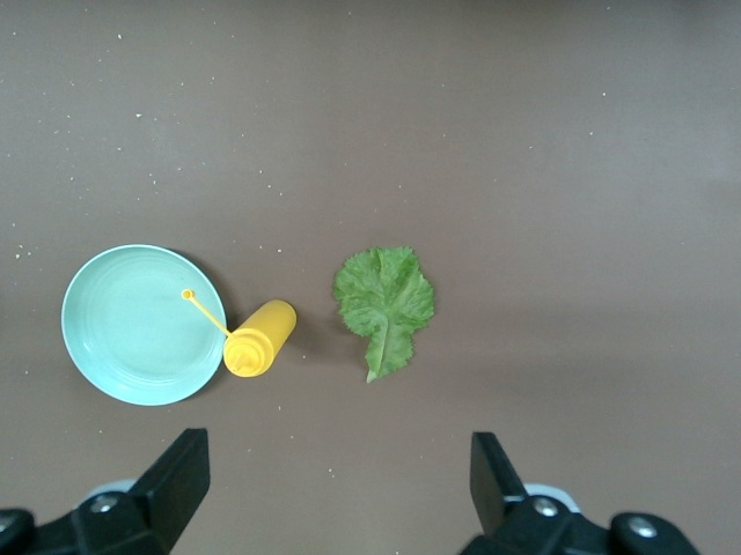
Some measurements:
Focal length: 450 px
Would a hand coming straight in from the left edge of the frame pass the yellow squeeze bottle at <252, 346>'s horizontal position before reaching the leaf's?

yes

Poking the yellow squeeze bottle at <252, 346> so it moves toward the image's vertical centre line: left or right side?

left

